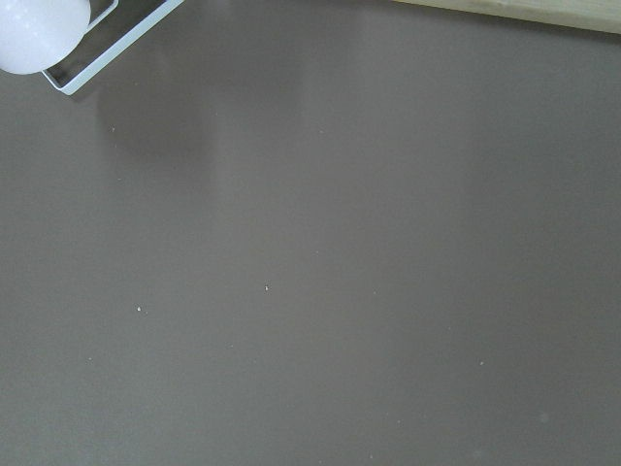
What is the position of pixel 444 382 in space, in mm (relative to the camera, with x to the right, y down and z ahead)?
(115, 126, 388)

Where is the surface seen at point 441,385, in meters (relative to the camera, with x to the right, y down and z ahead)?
(0.113, 0.129, 0.388)

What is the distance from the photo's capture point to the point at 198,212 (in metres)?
0.382

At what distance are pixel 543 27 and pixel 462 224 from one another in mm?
183

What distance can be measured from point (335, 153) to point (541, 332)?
0.235 m

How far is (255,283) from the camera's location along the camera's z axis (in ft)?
1.260

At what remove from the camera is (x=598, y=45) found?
38.7cm

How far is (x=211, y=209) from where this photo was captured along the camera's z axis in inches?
15.06

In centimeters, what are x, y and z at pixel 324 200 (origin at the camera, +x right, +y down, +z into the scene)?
(1.2, -3.0, 38.4)

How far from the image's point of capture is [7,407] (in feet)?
1.252

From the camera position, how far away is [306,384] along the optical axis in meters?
0.386

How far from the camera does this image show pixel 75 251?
38.1 centimetres

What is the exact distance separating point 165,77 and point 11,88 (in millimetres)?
130

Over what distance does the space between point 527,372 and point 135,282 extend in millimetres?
344

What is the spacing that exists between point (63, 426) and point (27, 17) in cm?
31.7

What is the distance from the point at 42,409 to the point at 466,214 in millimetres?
398

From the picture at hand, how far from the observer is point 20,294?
38.1 cm

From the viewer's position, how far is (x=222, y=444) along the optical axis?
0.385 meters
